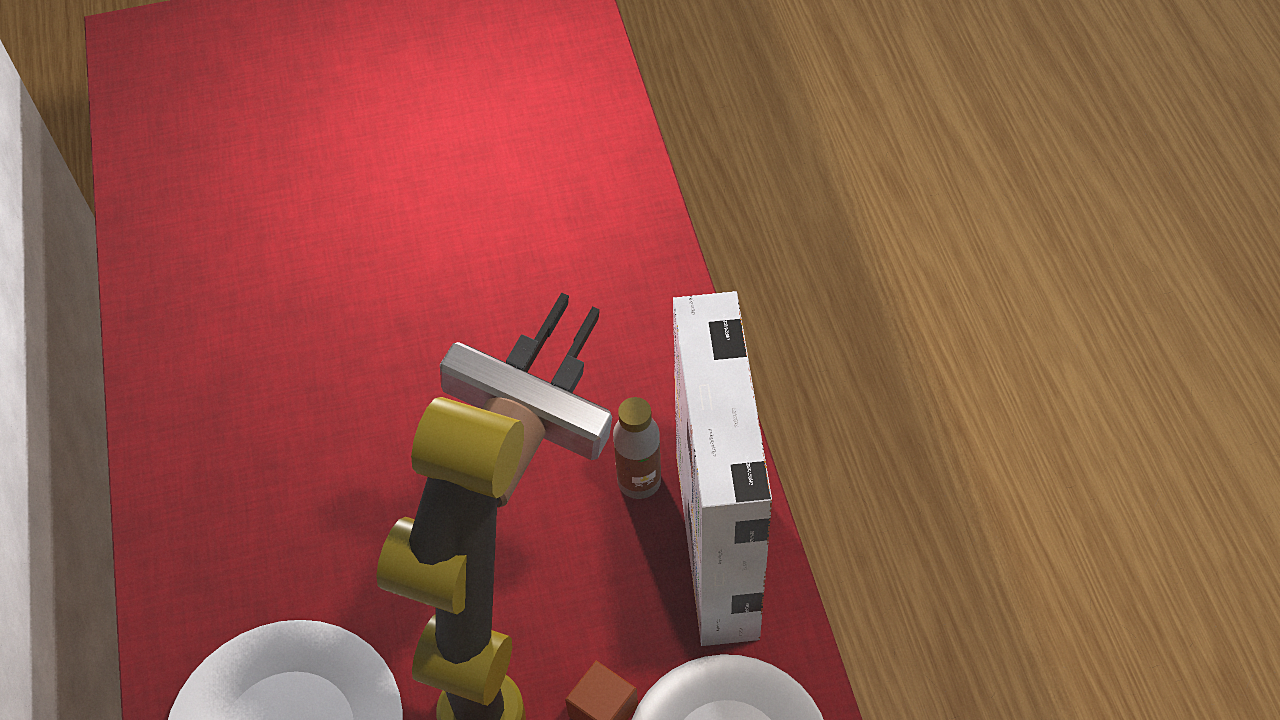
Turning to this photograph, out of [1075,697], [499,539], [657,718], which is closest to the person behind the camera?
[657,718]

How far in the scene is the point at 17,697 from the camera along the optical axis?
1413 mm

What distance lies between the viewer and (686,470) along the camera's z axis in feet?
4.312

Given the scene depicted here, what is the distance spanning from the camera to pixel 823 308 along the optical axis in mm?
2552

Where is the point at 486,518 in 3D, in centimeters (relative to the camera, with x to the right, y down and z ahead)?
(-11.3, 11.7, 109.9)

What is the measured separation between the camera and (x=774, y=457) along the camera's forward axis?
2.393 meters

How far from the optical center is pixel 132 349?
5.155 ft

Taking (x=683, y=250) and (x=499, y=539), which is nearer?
(x=499, y=539)

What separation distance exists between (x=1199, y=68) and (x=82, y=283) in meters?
2.040

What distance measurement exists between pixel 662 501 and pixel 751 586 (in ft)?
0.666

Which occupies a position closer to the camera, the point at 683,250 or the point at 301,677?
the point at 301,677

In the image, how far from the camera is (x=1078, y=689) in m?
2.163

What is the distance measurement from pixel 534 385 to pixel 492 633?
203mm

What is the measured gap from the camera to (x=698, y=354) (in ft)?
4.001

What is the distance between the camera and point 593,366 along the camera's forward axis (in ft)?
5.055

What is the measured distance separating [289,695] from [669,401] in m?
0.464

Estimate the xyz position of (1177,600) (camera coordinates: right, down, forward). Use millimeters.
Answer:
(804, 360, 2235)

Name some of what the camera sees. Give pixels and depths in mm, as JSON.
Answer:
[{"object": "bottle", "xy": [637, 449], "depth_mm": 1377}]
